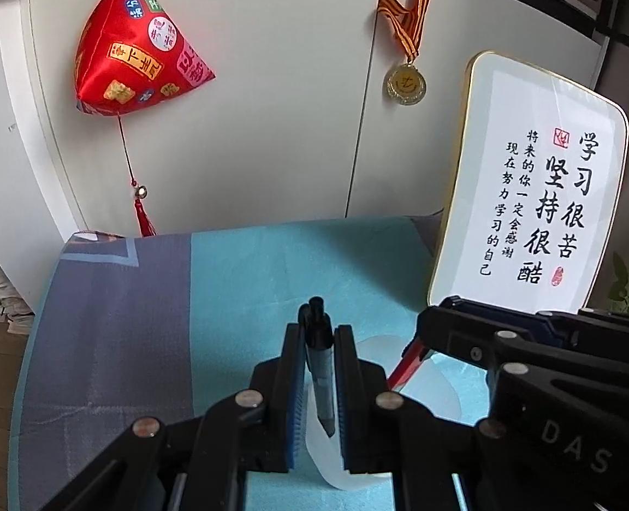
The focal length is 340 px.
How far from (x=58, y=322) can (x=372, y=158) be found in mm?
525

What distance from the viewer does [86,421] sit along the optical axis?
0.635 feet

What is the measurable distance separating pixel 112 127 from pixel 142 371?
395 mm

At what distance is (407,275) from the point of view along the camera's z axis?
13.04 inches

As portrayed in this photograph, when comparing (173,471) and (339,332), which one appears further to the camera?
(339,332)

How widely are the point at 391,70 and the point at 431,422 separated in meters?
0.508

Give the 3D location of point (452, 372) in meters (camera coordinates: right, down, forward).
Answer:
(0.116, 0.100, 0.255)

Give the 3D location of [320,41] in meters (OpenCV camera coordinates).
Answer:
(0.007, -0.302, 0.403)

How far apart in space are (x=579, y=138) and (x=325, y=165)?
40.8 cm

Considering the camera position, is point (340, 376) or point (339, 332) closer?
point (340, 376)

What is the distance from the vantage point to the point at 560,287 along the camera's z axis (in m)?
0.270

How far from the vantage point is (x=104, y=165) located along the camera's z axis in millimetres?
472

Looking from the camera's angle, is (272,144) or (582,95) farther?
(272,144)

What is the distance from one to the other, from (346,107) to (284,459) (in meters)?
0.508

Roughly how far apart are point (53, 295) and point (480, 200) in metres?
0.420

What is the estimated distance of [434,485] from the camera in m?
0.049

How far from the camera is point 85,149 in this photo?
0.442 metres

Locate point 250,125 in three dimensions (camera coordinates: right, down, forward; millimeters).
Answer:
(-99, -199, 480)

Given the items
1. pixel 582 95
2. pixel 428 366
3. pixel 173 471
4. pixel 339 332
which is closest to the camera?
pixel 173 471

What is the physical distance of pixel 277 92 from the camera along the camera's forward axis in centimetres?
45.1

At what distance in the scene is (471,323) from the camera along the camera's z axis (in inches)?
4.54

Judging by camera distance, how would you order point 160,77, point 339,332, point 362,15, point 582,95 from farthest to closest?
point 362,15
point 160,77
point 582,95
point 339,332

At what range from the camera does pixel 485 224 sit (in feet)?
0.846
